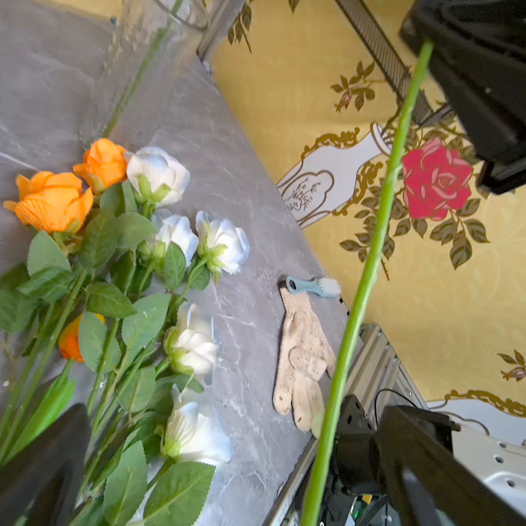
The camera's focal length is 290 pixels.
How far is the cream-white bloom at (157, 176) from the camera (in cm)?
32.5
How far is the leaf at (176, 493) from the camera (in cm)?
23.5
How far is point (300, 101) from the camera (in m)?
0.625
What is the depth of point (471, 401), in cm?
57.0
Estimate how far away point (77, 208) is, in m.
0.295
